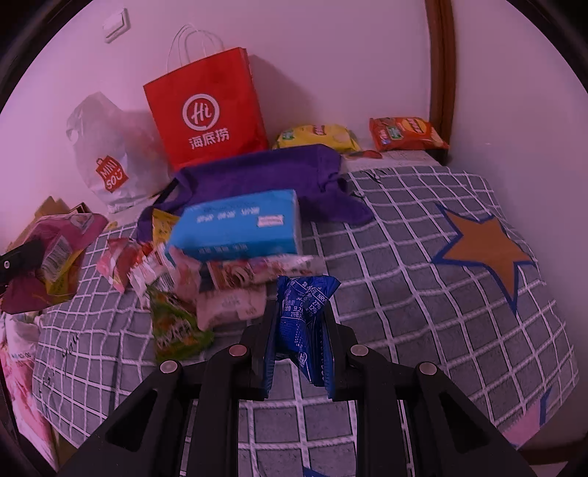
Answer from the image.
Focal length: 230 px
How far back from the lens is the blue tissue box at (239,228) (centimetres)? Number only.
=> 23.0
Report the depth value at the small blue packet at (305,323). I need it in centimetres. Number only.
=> 10.0
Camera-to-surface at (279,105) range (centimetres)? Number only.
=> 47.5
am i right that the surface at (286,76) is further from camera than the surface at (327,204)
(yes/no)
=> Yes.
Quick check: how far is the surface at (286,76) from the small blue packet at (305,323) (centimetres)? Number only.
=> 54.8
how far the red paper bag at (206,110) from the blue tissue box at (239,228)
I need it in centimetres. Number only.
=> 32.9
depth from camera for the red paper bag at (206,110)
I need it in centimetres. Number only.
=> 37.7
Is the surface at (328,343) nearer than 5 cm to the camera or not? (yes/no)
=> No.
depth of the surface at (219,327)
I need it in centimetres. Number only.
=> 21.5
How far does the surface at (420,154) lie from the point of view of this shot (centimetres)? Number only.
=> 44.4
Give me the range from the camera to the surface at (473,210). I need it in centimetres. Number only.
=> 28.1
